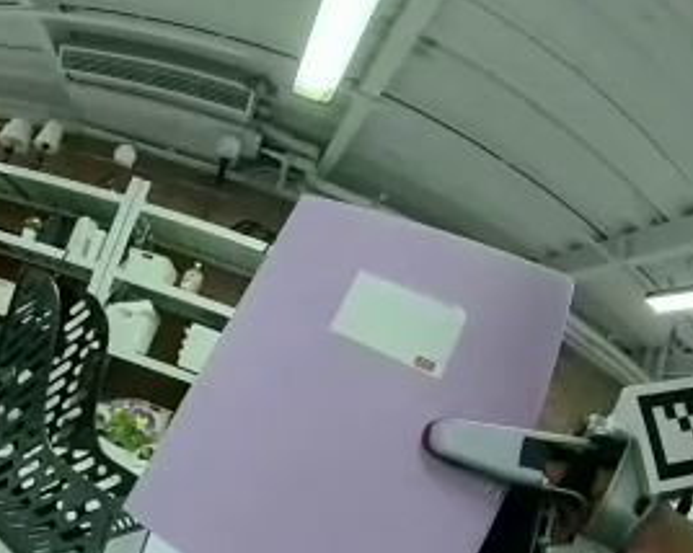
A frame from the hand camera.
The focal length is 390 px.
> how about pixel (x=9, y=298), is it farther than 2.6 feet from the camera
Yes
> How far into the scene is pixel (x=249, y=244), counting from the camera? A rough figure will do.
8 feet
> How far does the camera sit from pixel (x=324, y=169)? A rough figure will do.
10 feet
